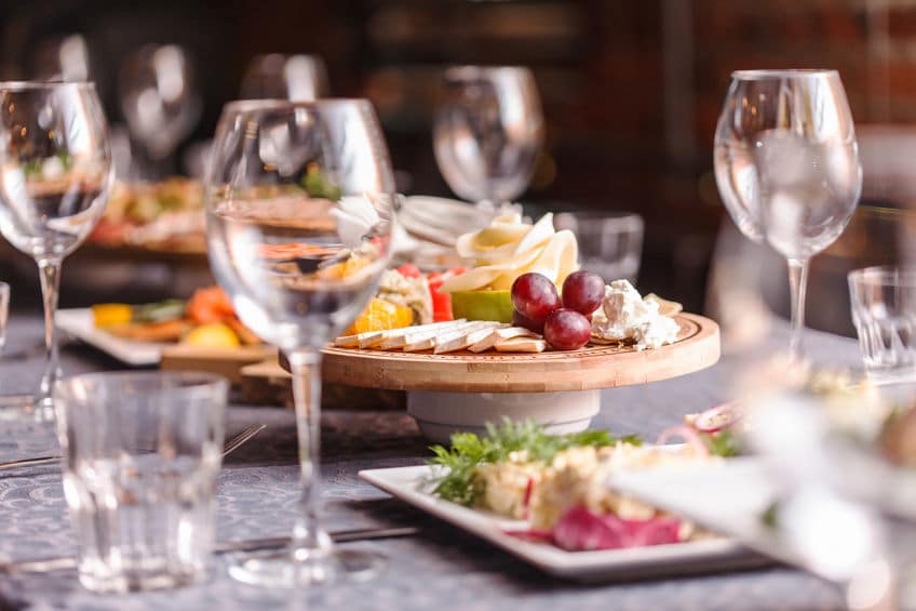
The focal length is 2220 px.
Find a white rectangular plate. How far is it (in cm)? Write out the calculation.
Pixel: (561, 557)
Endpoints: (360, 476), (765, 563)
Apparent size = √((765 - 360)² + (563 - 476)²) = 414 px
Actual size ≈ 19.0 cm
Distance = focal length × actual size / apparent size = 2220 × 19.0 / 414 = 101.9 cm
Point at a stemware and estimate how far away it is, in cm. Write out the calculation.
Pixel: (300, 268)
Endpoints: (296, 104), (305, 584)
Apparent size = √((305 - 296)² + (584 - 104)²) = 480 px
Actual size ≈ 22.4 cm
Distance = focal length × actual size / apparent size = 2220 × 22.4 / 480 = 103.6 cm
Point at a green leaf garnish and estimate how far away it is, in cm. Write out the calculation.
Pixel: (500, 450)
Endpoints: (433, 478), (634, 435)
Apparent size = √((634 - 433)² + (478 - 435)²) = 206 px
Actual size ≈ 10.6 cm
Distance = focal length × actual size / apparent size = 2220 × 10.6 / 206 = 114.2 cm
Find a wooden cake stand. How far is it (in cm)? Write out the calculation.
Pixel: (521, 379)
Endpoints: (326, 379), (718, 356)
Apparent size = √((718 - 326)² + (379 - 356)²) = 393 px
Actual size ≈ 23.2 cm
Distance = focal length × actual size / apparent size = 2220 × 23.2 / 393 = 131.1 cm
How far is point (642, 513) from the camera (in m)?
1.023
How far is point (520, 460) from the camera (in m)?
1.116
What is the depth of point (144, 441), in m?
1.032
